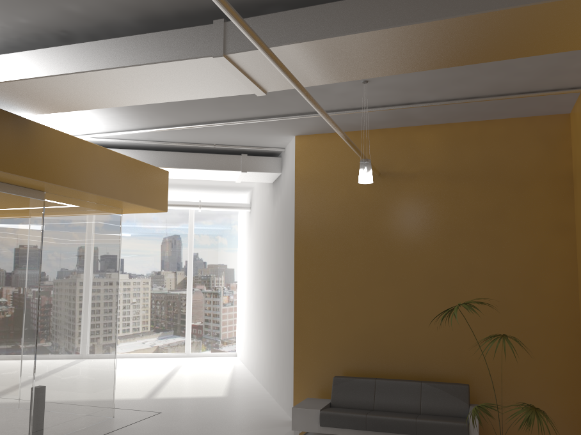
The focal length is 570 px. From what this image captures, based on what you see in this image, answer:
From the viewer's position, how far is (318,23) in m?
4.58

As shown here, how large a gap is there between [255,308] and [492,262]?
637 cm

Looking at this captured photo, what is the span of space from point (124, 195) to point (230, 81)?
362cm

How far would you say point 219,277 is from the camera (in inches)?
659

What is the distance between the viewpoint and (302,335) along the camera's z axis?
8.83 m

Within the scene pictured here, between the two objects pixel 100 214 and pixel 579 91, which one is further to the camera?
pixel 100 214

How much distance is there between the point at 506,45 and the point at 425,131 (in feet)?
12.7

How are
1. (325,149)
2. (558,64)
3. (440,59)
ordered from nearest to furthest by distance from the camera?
(440,59) → (558,64) → (325,149)

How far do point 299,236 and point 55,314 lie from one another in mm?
3745

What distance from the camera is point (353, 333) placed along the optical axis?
8.57 metres

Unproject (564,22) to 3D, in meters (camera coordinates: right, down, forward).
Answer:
(2.08, -1.49, 4.35)

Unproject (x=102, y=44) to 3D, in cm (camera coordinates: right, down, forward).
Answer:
(-174, -160, 525)

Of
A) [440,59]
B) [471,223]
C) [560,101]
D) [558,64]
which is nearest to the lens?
[440,59]

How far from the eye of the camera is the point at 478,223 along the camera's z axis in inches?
323

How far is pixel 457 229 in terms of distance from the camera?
827 cm

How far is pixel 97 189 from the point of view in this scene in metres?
7.80

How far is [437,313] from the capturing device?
822 centimetres

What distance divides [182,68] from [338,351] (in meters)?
5.15

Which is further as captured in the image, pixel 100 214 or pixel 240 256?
pixel 240 256

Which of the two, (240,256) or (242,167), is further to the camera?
(240,256)

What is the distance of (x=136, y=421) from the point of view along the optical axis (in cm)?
851

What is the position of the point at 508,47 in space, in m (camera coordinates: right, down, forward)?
(1.83, -1.43, 4.79)

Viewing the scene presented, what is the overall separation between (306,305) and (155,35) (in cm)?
505
